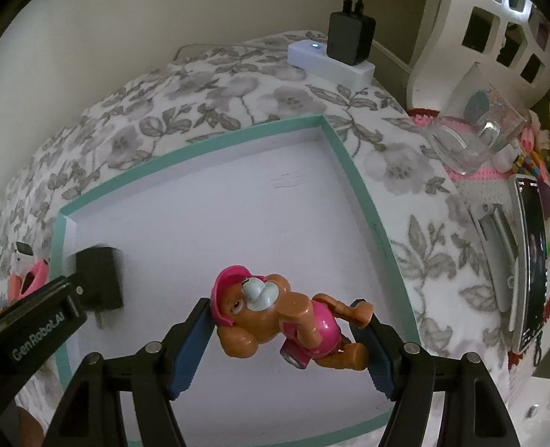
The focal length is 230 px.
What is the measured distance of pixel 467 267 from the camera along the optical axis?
0.144 meters

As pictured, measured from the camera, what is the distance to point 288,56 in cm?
25.9

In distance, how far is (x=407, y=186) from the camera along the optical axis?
0.586ft

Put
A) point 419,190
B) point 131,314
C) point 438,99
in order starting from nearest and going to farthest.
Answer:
point 131,314, point 419,190, point 438,99

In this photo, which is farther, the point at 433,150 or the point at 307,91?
the point at 307,91

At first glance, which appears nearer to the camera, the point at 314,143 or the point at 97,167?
the point at 314,143

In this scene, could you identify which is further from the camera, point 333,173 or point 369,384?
point 333,173

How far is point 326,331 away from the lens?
8.3 centimetres

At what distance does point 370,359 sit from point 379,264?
0.082m

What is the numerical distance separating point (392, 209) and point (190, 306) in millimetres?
173

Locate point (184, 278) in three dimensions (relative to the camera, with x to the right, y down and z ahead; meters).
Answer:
(-0.068, 0.040, 0.159)

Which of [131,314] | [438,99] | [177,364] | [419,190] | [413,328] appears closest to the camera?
[177,364]

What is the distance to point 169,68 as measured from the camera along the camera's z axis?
12.04 inches

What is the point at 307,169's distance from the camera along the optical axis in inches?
7.39

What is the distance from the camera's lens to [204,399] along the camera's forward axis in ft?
0.403

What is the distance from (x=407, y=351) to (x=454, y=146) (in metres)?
0.248

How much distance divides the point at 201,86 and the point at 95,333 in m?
0.311

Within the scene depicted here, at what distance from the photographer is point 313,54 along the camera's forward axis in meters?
0.232

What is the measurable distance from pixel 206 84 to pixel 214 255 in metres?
0.238

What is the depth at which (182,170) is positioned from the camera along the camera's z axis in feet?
0.628

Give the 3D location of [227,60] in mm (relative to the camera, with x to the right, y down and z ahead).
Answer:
(-73, -252, 287)

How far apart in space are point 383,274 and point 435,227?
7.1cm

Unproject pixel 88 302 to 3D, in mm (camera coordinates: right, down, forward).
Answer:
(-148, 59, 131)
